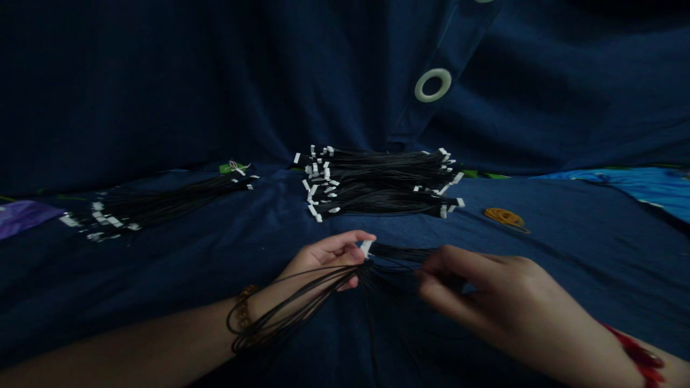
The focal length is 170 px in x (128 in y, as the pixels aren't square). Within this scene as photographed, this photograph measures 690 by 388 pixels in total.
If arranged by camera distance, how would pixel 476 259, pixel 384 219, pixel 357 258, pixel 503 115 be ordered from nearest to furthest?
pixel 476 259 < pixel 357 258 < pixel 384 219 < pixel 503 115

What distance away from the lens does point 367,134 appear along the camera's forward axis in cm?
43.8

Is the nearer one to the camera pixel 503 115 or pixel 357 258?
pixel 357 258

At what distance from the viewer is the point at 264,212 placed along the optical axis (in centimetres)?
34.1

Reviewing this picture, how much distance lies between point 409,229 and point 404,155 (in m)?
0.221

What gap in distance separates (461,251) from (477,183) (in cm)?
50.5

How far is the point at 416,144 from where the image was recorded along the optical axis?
1.547 ft

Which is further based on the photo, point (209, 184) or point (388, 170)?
point (209, 184)

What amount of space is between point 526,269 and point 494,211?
346 mm

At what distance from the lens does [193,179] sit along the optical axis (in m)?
0.440

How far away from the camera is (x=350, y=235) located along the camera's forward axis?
186mm

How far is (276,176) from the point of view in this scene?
482 millimetres

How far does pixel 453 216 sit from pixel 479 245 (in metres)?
0.090

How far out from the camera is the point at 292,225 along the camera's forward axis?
0.316 m

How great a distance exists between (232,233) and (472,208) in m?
0.491

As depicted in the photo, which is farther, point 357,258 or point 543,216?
point 543,216

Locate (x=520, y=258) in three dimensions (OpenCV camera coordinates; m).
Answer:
(0.124, 0.057, 0.116)

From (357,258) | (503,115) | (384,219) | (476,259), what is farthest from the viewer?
(503,115)

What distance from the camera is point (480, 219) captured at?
34.6 centimetres

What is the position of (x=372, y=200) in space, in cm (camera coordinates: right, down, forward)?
(7.7, 1.4, 36.0)

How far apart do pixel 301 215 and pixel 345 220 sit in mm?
88

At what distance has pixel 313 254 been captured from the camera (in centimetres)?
18.4

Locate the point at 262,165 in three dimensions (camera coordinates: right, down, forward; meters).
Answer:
(-0.222, -0.123, 0.516)
